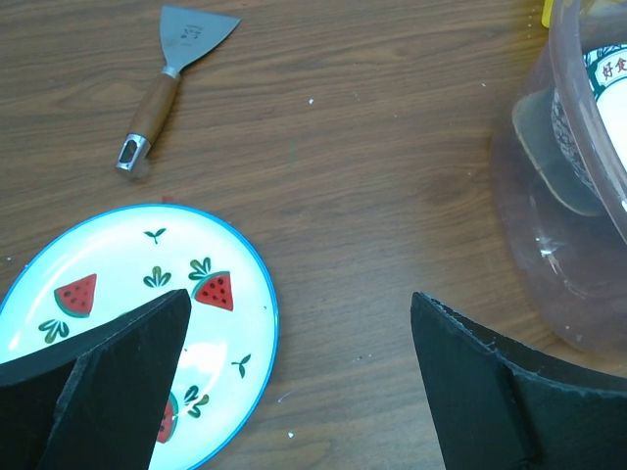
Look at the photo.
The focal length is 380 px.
| the wooden handle span across | 2.4 cm |
| depth at the fruit plate | 31.0 cm |
